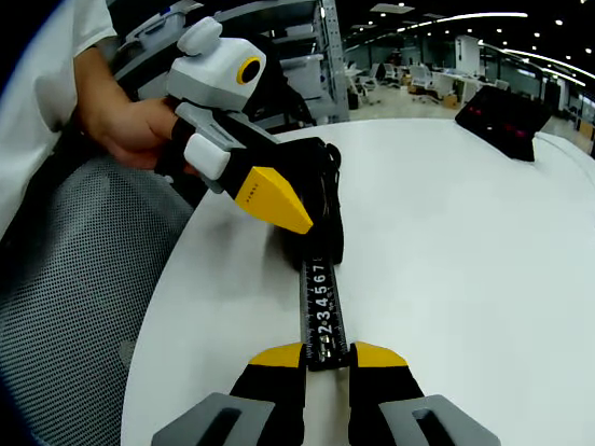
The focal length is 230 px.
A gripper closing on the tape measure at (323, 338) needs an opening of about 2 centimetres.
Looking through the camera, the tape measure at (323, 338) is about 11 centimetres away.
